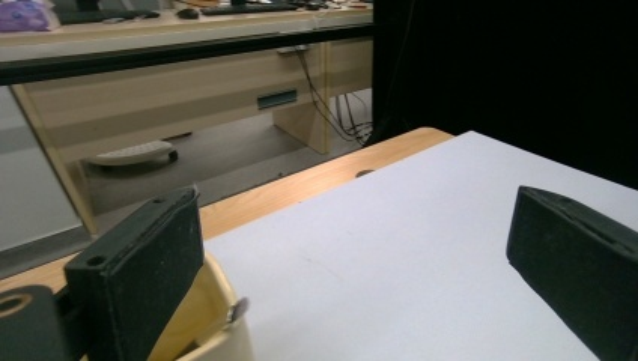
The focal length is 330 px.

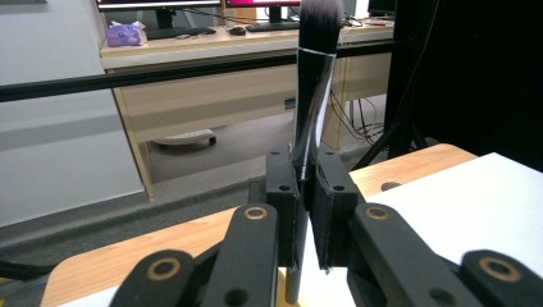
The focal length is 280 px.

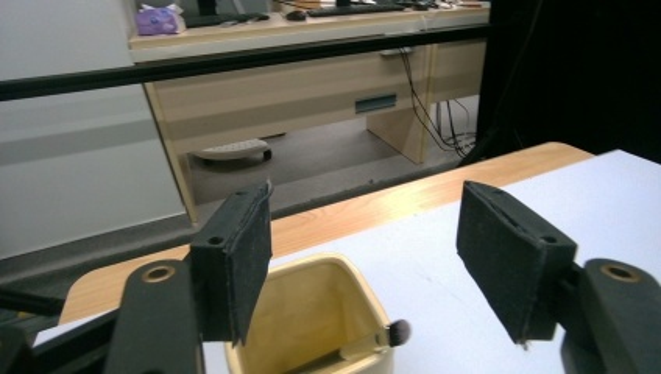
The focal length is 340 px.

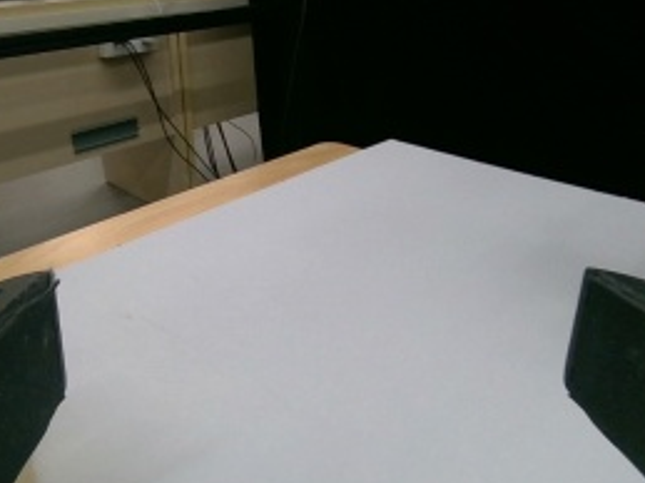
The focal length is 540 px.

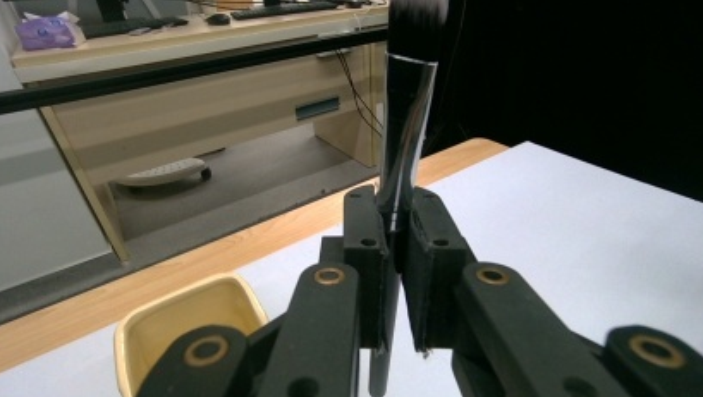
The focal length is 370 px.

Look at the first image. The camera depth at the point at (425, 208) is 17.0 inches.
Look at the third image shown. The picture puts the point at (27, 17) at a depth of 36.8 inches.
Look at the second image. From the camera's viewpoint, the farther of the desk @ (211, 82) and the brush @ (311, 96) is the desk.
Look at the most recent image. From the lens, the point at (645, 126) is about 41.6 inches away.
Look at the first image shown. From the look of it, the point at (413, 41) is 55.6 inches from the camera.
